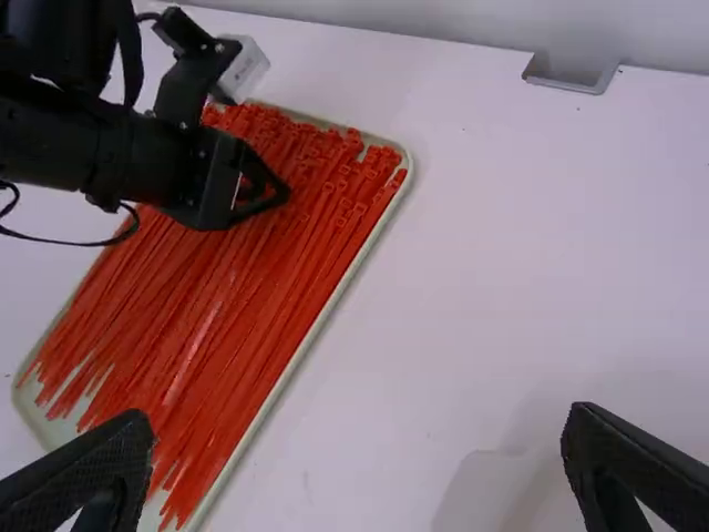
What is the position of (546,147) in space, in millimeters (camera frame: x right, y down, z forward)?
(142, -92, 321)

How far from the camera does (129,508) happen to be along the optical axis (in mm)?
85

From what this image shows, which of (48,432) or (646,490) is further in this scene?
(48,432)

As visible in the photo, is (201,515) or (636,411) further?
(201,515)

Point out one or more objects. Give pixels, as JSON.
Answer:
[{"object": "ties", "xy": [211, 321]}]

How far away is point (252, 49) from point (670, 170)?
0.940 feet

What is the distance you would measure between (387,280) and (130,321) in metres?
0.246

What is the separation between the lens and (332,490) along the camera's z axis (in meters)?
0.283

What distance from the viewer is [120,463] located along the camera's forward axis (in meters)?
0.082

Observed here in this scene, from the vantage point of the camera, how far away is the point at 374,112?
0.396 m

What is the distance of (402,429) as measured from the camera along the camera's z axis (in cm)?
28.2

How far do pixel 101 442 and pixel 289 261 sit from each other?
0.277 meters

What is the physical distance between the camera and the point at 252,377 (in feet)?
1.073

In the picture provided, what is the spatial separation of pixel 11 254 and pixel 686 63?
69.6 centimetres

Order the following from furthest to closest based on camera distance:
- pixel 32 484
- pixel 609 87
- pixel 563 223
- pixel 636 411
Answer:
pixel 609 87
pixel 563 223
pixel 636 411
pixel 32 484

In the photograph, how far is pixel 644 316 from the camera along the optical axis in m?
0.256

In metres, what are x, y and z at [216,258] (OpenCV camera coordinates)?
(-0.123, -0.011, 0.383)

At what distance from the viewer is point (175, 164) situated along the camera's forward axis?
0.914 feet
